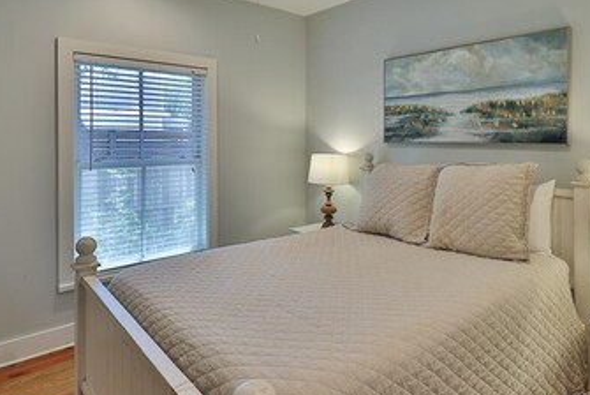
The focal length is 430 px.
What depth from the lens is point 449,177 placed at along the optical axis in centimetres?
237

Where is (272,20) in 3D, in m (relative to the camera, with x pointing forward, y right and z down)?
(3.72, -0.20, -1.60)

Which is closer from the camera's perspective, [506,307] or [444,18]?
[506,307]

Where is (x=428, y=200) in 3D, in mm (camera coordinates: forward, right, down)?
(2523, 793, 1)

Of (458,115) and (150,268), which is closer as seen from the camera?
(150,268)

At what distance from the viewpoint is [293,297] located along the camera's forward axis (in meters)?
1.72

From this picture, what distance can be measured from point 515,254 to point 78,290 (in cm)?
201

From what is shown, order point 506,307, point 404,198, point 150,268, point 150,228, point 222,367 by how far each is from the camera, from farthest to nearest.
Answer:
point 150,228
point 404,198
point 150,268
point 506,307
point 222,367

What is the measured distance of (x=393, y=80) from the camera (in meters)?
3.15

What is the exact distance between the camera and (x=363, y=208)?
2786 mm

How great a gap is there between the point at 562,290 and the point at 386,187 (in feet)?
3.47

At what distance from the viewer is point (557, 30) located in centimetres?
224

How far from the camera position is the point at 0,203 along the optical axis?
2676mm

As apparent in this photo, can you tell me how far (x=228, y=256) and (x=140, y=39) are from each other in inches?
70.2

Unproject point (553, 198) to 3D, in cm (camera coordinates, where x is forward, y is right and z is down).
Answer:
(230, 141, -1)

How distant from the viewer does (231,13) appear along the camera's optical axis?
3453 mm

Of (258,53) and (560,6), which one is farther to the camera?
(258,53)

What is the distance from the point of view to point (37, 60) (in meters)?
2.67

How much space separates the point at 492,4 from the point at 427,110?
79 cm

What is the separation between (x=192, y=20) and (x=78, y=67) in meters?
0.92

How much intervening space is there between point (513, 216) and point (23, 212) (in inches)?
110

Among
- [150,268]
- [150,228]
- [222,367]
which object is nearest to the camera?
[222,367]

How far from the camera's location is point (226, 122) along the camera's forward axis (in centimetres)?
353
